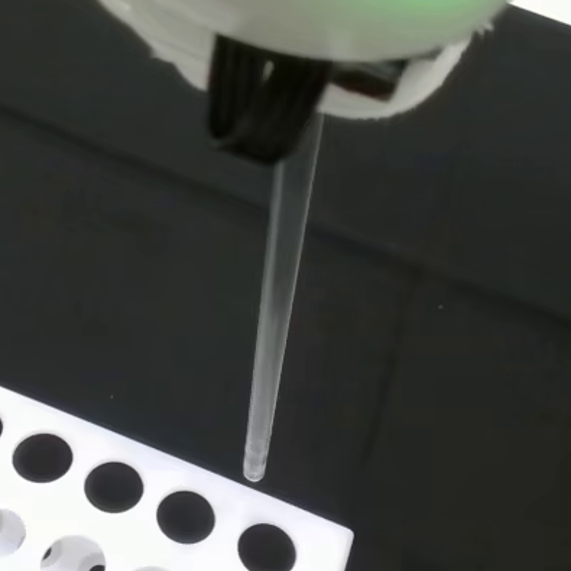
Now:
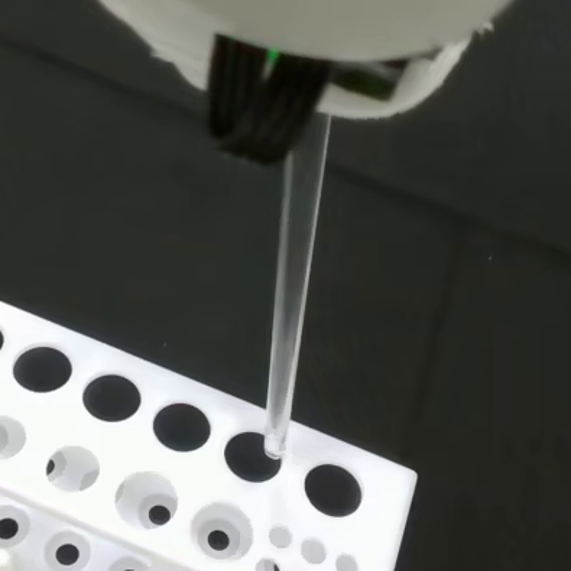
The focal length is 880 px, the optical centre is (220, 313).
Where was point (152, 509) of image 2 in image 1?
[92, 569]
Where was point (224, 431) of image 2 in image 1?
[158, 490]
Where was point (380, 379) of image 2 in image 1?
[330, 431]
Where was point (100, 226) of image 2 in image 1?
[49, 278]
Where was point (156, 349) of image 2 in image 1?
[103, 402]
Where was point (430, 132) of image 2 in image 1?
[382, 183]
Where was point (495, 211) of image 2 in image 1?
[446, 261]
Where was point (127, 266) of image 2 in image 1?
[76, 318]
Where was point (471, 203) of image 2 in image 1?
[423, 253]
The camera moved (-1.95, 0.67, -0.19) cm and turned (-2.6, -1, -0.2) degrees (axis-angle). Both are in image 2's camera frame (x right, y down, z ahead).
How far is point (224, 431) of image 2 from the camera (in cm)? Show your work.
Same point in image 1: (158, 490)
Lens distortion: small
Without the rotation = (158, 490) rotated by (2.6, 1, 0.2) degrees = (173, 448)
Disparity in x = 173 - 224 = -51 px
Pixels from centre = 173 - 220 = -47 px
Depth = (focal length × move right - pixels from centre × move ahead) / disparity = (880 × (-1.95) - (-47) × (-0.19)) / (-51) = (-1716 - 8.93) / (-51) = -1724.93 / (-51) = 33.8 cm
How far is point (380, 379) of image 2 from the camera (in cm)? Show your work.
Same point in image 1: (330, 431)
Lens distortion: small
Without the rotation = (330, 431) rotated by (2.6, 1, 0.2) degrees = (345, 391)
Disparity in x = 345 - 380 = -35 px
Pixels from centre = 345 - 220 = 125 px
Depth = (focal length × move right - pixels from centre × move ahead) / disparity = (880 × (-1.95) - 125 × (-0.19)) / (-35) = (-1716 - (-23.75)) / (-35) = -1692.25 / (-35) = 48.4 cm
